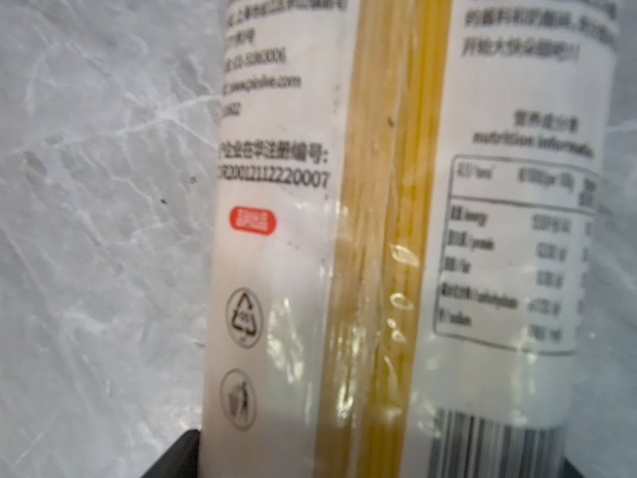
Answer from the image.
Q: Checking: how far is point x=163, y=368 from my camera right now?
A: 11.2 cm
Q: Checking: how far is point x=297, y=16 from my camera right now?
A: 6.2 cm
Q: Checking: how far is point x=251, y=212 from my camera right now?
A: 6.6 cm
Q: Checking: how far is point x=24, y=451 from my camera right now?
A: 12.3 cm
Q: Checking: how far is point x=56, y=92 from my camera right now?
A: 11.4 cm
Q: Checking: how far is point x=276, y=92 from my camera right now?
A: 6.4 cm
